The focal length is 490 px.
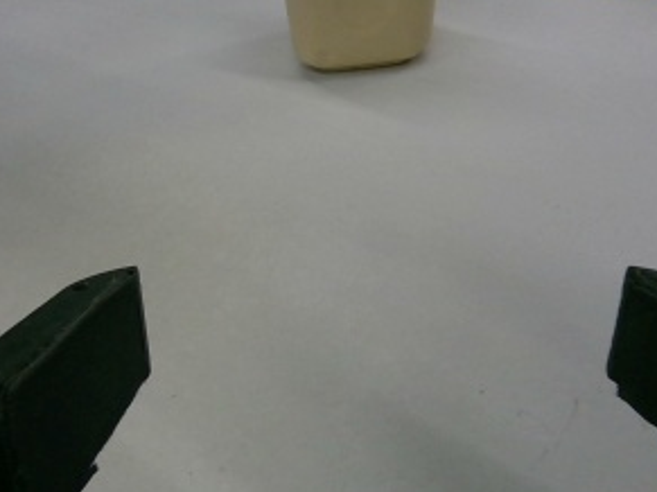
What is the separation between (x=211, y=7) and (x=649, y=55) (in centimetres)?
30.0

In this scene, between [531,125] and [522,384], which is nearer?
[522,384]

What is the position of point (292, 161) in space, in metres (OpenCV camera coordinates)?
(-0.017, -0.041, 0.237)

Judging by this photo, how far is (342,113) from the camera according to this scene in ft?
0.858

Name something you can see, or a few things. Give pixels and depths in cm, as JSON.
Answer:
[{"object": "cup", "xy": [360, 19], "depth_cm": 26.3}]

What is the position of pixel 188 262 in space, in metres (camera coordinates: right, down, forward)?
(-0.056, 0.007, 0.197)

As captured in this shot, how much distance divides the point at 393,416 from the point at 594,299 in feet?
0.272

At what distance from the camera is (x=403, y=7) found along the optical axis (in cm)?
26.1

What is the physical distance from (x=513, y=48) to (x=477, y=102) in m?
0.066

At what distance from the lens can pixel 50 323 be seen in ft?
0.233

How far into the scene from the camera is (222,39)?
338mm

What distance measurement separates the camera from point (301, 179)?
226 mm

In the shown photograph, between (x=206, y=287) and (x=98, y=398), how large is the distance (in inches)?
4.43

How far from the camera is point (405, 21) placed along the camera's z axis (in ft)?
0.874

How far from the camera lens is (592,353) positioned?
0.507 feet

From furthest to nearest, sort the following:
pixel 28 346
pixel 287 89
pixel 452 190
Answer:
pixel 287 89 → pixel 452 190 → pixel 28 346

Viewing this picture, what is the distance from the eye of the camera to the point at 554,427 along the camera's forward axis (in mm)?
140

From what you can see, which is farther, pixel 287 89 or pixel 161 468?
pixel 287 89
